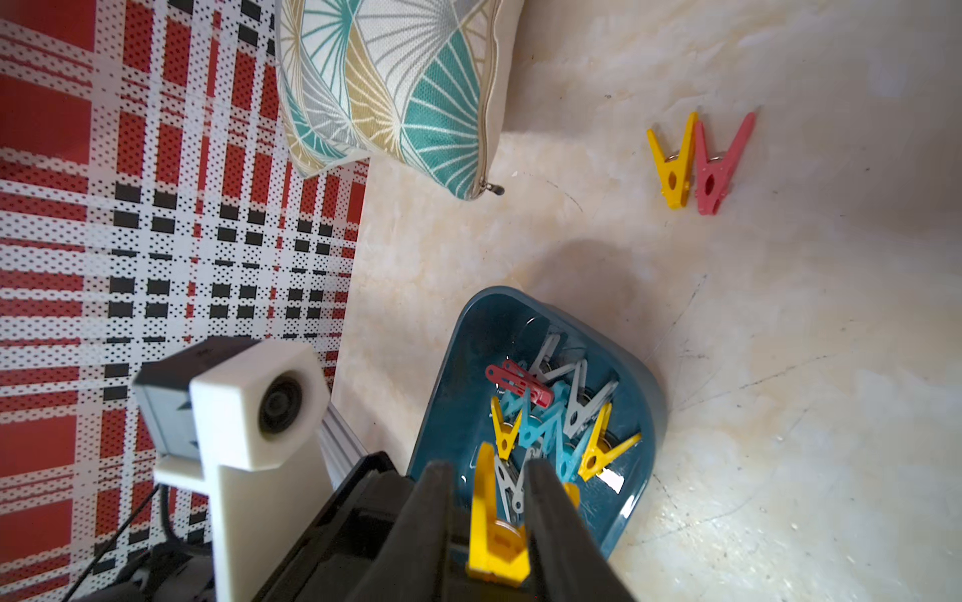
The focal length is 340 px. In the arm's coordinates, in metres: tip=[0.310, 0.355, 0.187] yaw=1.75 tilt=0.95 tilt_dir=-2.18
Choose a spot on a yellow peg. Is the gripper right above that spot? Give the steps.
Yellow peg: pixel (505, 433)
Spot straight below the gripper: (644, 430)
Offset right in the picture: about -0.130 m
Offset up in the picture: about -0.028 m
Picture right, in the arm's axes = (cos(yaw), sin(yaw)) = (cos(1.75), sin(1.75)) = (-0.178, 0.984)
Picture up, in the arm's axes = (-sin(yaw), cos(yaw)) = (-0.984, -0.178)
Move = offset right * picture right + offset up * picture up = -0.130 * (-0.178, 0.984) + (-0.028) * (-0.984, -0.178) = (0.051, -0.123) m
Goal = tip + move = (0.310, 0.355) + (0.051, -0.123) = (0.361, 0.232) m
Length of the move = sqrt(0.051^2 + (-0.123)^2) = 0.133 m
Lined up (within 0.02 m)? 0.133 >= 0.02, so no
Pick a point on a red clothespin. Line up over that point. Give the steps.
Red clothespin: pixel (505, 374)
Spot straight below the gripper: (644, 430)
Offset right in the picture: about -0.115 m
Offset up in the picture: about 0.020 m
Picture right, in the arm's axes = (cos(yaw), sin(yaw)) = (cos(1.75), sin(1.75)) = (-0.178, 0.984)
Picture up, in the arm's axes = (-sin(yaw), cos(yaw)) = (-0.984, -0.178)
Move = offset right * picture right + offset up * picture up = -0.115 * (-0.178, 0.984) + 0.020 * (-0.984, -0.178) = (0.001, -0.117) m
Goal = tip + move = (0.310, 0.355) + (0.001, -0.117) = (0.311, 0.238) m
Length of the move = sqrt(0.001^2 + (-0.117)^2) = 0.117 m
Already lined up (within 0.02 m)? 0.117 >= 0.02, so no
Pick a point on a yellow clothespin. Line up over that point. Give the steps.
Yellow clothespin: pixel (673, 170)
Spot straight below the gripper: (644, 430)
Offset right in the picture: about 0.010 m
Offset up in the picture: about 0.145 m
Picture right, in the arm's axes = (cos(yaw), sin(yaw)) = (cos(1.75), sin(1.75)) = (-0.178, 0.984)
Picture up, in the arm's axes = (-sin(yaw), cos(yaw)) = (-0.984, -0.178)
Move = offset right * picture right + offset up * picture up = 0.010 * (-0.178, 0.984) + 0.145 * (-0.984, -0.178) = (-0.144, -0.016) m
Goal = tip + move = (0.310, 0.355) + (-0.144, -0.016) = (0.166, 0.339) m
Length of the move = sqrt((-0.144)^2 + (-0.016)^2) = 0.145 m
Already lined up (within 0.02 m)? 0.145 >= 0.02, so no
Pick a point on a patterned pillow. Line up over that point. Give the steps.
Patterned pillow: pixel (392, 82)
Spot straight below the gripper: (644, 430)
Offset right in the picture: about -0.118 m
Offset up in the picture: about 0.200 m
Picture right, in the arm's axes = (cos(yaw), sin(yaw)) = (cos(1.75), sin(1.75)) = (-0.178, 0.984)
Picture up, in the arm's axes = (-sin(yaw), cos(yaw)) = (-0.984, -0.178)
Move = offset right * picture right + offset up * picture up = -0.118 * (-0.178, 0.984) + 0.200 * (-0.984, -0.178) = (-0.176, -0.152) m
Goal = tip + move = (0.310, 0.355) + (-0.176, -0.152) = (0.134, 0.203) m
Length of the move = sqrt((-0.176)^2 + (-0.152)^2) = 0.233 m
Already lined up (within 0.02 m)? 0.233 >= 0.02, so no
